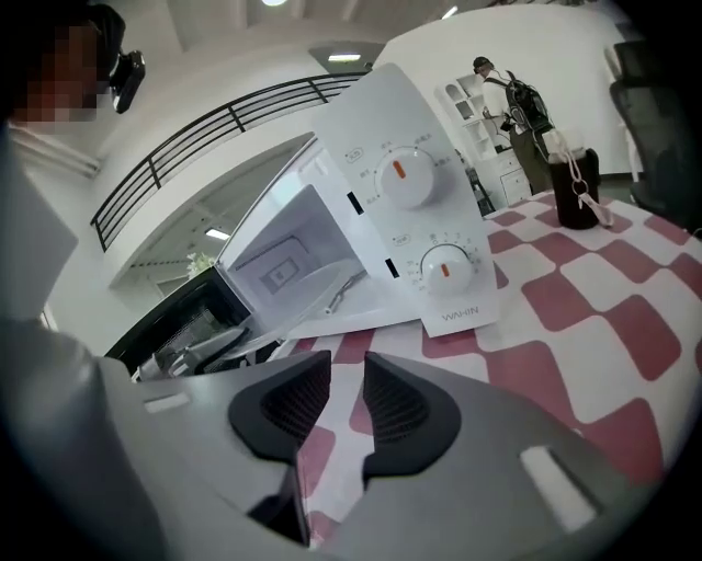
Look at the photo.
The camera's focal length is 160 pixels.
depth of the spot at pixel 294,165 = 0.15 m
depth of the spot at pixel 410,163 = 0.08 m
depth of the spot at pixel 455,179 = 0.09 m
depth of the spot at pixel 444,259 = 0.11 m
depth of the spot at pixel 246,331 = 0.20 m
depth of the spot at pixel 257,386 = 0.06 m
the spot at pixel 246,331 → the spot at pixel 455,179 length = 0.27 m
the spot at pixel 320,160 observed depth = 0.14 m
